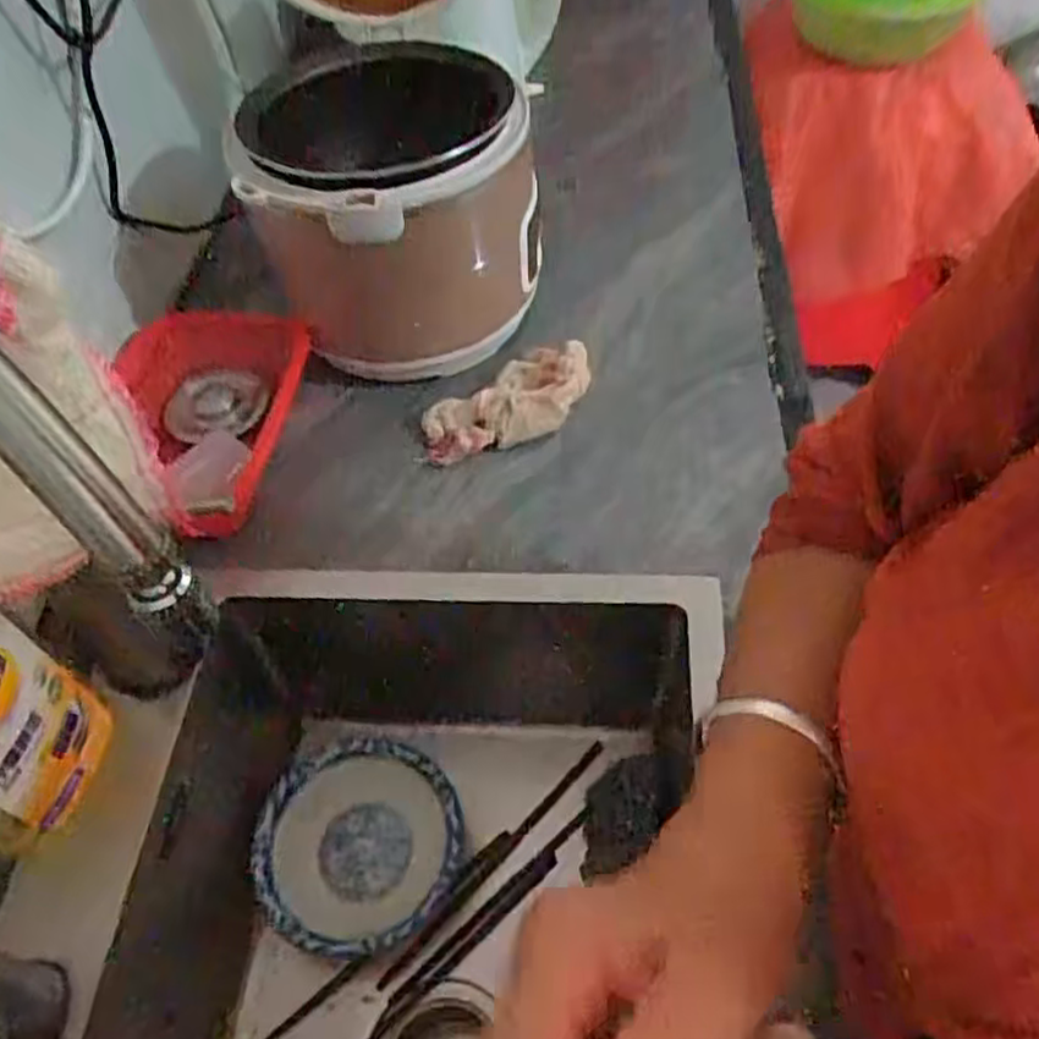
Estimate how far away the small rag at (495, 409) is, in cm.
69.2
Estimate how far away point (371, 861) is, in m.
0.637
